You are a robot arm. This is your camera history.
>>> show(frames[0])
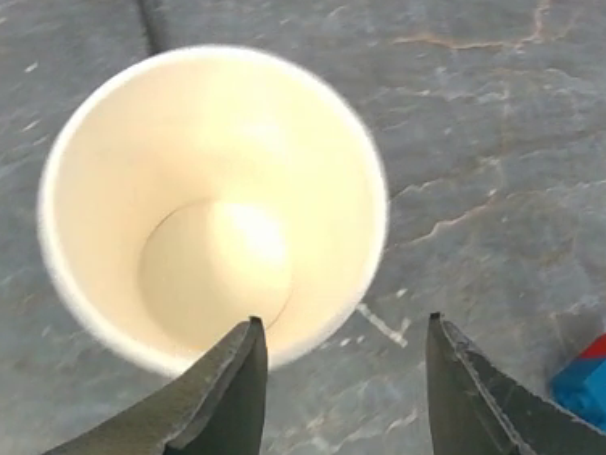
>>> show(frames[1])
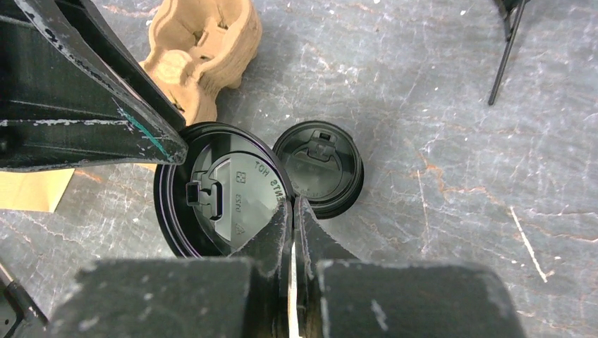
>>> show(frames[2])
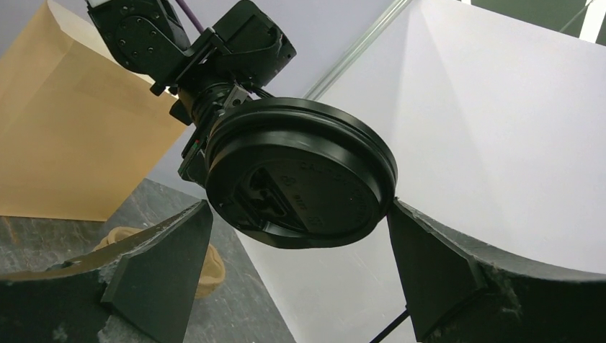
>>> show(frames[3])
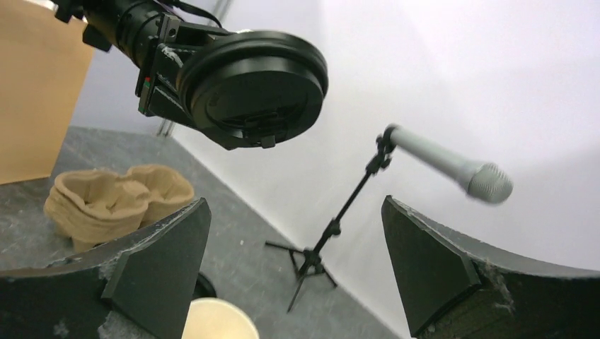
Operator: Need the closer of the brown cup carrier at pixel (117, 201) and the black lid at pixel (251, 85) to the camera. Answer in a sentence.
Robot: Comparing how far the brown cup carrier at pixel (117, 201) and the black lid at pixel (251, 85) are from the camera, the nearer is the black lid.
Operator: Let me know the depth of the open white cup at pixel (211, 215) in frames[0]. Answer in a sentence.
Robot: Seen from the camera, the open white cup at pixel (211, 215) in frames[0] lies at a depth of 0.296 meters.
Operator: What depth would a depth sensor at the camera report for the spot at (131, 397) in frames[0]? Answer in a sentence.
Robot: The depth of the spot at (131, 397) in frames[0] is 0.292 meters.
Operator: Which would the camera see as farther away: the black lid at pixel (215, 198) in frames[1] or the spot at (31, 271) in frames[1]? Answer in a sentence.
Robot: Comparing the spot at (31, 271) in frames[1] and the black lid at pixel (215, 198) in frames[1], the more distant object is the spot at (31, 271) in frames[1].
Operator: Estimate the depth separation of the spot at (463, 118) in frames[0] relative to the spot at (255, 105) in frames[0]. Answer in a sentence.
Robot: Relative to the spot at (255, 105) in frames[0], the spot at (463, 118) in frames[0] is further back by 0.130 meters.
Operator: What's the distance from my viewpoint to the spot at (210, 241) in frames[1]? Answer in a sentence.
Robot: The spot at (210, 241) in frames[1] sits 0.182 meters from the camera.
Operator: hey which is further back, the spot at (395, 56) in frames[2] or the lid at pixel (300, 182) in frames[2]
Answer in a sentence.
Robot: Checking the spot at (395, 56) in frames[2] against the lid at pixel (300, 182) in frames[2], the farther from the camera turns out to be the spot at (395, 56) in frames[2].
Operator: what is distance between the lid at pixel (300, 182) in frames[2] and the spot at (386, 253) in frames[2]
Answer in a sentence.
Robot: The spot at (386, 253) in frames[2] lies at a distance from the lid at pixel (300, 182) in frames[2] of about 0.671 meters.
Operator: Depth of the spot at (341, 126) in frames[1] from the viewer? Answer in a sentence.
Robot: The z-distance from the camera to the spot at (341, 126) in frames[1] is 0.342 meters.
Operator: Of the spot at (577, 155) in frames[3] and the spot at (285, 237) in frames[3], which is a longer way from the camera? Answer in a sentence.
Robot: Between the spot at (285, 237) in frames[3] and the spot at (577, 155) in frames[3], the one that lies farther from the camera is the spot at (285, 237) in frames[3].
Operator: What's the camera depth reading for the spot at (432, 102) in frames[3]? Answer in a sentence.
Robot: The spot at (432, 102) in frames[3] is at a depth of 0.670 meters.
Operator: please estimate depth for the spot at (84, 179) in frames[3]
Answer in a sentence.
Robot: The camera is separated from the spot at (84, 179) in frames[3] by 0.430 meters.
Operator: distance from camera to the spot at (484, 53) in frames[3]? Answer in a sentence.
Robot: Seen from the camera, the spot at (484, 53) in frames[3] lies at a depth of 0.628 meters.
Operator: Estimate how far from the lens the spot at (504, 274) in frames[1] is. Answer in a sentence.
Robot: By my estimate, the spot at (504, 274) in frames[1] is 0.275 meters from the camera.
